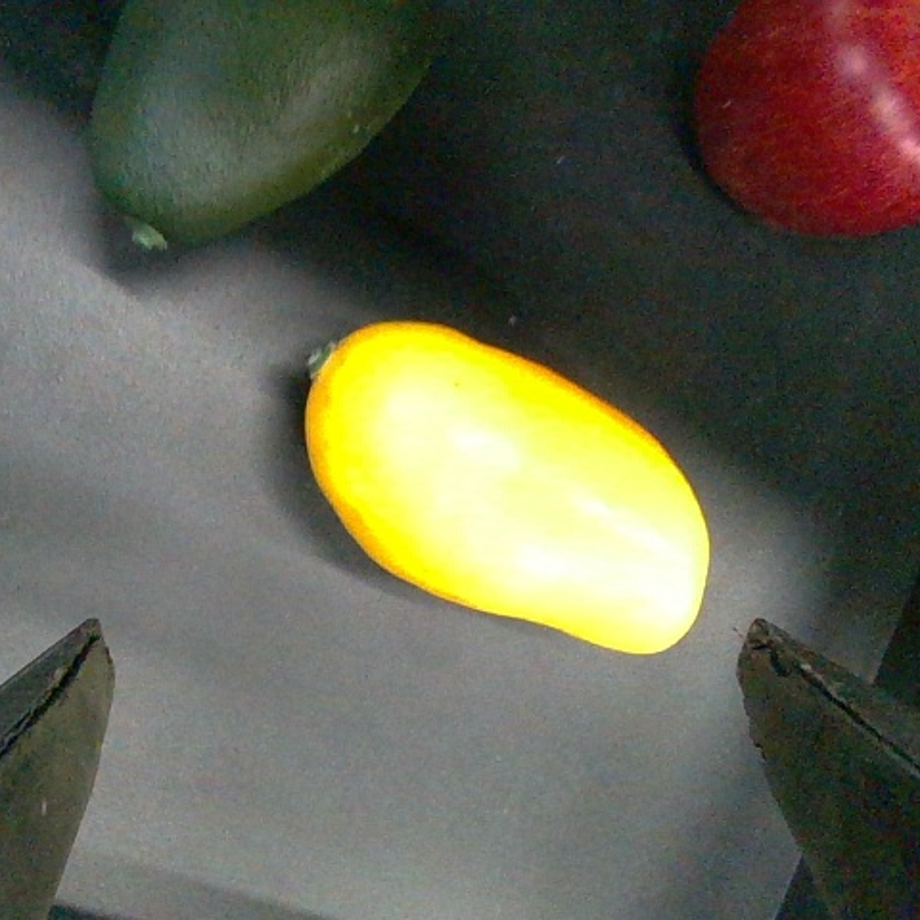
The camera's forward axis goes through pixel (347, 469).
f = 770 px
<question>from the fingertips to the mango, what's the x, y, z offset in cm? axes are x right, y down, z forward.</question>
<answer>[2.6, -2.1, 6.9]</answer>
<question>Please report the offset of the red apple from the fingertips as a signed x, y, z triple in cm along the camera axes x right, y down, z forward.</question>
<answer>[10.6, -10.9, 7.9]</answer>
